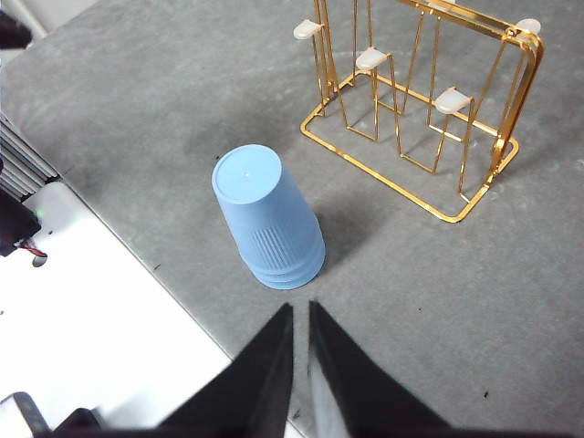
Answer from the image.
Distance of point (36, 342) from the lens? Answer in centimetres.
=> 43.6cm
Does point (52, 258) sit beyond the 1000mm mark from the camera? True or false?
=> false
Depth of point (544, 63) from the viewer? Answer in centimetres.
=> 50.6cm
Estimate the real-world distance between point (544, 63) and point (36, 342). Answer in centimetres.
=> 66.5cm
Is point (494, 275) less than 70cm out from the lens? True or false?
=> true
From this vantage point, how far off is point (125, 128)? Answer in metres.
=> 0.584m
